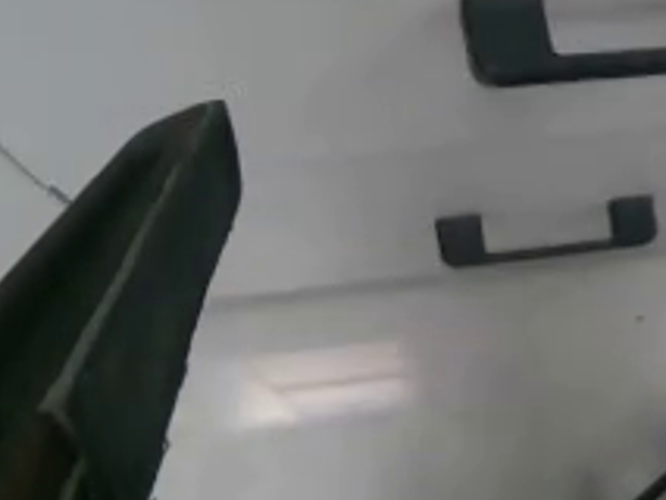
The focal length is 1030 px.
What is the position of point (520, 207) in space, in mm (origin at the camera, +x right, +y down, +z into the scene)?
(89, -19, 476)

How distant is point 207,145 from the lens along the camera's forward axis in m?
0.124

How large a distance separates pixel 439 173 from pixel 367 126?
0.067 m

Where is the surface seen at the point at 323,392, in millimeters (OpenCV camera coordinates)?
(-3, 87, 641)

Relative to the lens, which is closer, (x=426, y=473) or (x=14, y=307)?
(x=14, y=307)

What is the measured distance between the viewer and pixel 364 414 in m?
0.637

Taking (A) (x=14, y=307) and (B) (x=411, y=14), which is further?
(B) (x=411, y=14)

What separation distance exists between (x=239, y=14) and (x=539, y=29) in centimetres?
7.9

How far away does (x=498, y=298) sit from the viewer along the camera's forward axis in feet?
2.117

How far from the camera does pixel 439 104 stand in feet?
1.143

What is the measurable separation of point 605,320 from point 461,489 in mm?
138

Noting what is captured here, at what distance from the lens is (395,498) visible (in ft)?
2.051

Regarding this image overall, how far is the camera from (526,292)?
64.5cm

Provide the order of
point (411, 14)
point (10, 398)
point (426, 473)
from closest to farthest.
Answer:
point (10, 398) → point (411, 14) → point (426, 473)

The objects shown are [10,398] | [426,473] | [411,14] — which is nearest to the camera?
[10,398]

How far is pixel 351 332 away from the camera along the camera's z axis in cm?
64.8

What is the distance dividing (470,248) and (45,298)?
1.343ft

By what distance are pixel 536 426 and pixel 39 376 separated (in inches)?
22.19

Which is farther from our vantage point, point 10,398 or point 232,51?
point 232,51

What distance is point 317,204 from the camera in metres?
0.448

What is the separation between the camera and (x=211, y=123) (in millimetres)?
126

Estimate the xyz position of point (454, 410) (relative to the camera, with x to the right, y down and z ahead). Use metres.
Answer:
(0.077, 0.100, 0.634)

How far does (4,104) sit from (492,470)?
40.3 cm
